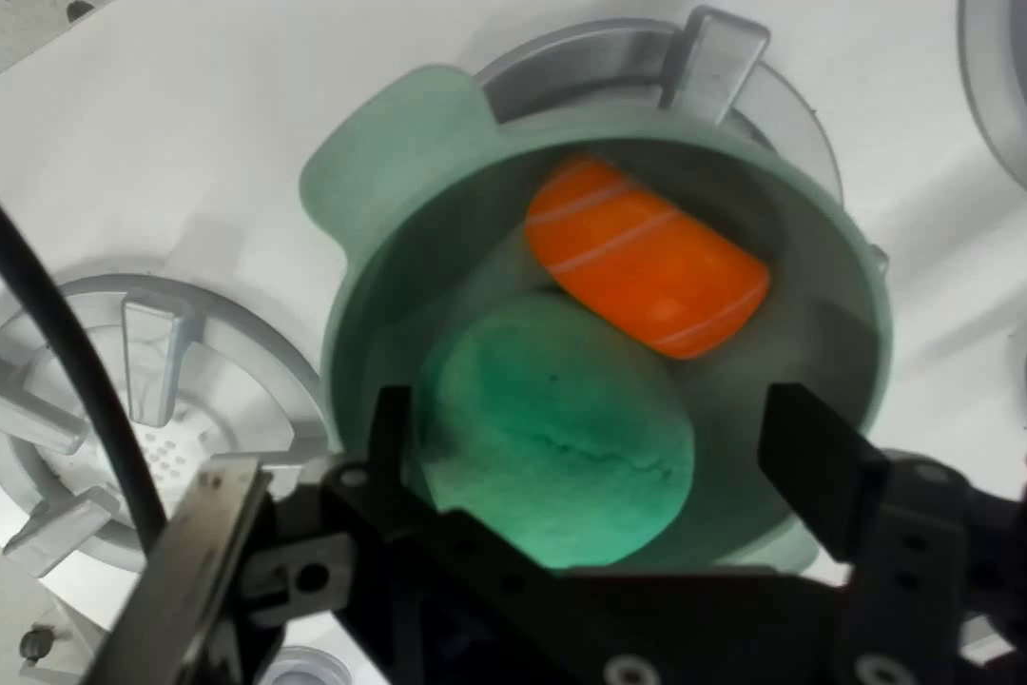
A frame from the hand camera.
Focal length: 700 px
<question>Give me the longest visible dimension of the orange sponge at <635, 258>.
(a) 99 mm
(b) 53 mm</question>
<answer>(b)</answer>
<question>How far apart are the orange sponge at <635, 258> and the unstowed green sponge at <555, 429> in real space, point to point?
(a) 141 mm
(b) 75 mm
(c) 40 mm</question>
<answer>(c)</answer>
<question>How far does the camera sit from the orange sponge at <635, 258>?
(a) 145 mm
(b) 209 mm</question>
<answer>(a)</answer>
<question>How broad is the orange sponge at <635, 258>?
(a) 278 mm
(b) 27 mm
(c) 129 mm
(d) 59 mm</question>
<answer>(b)</answer>
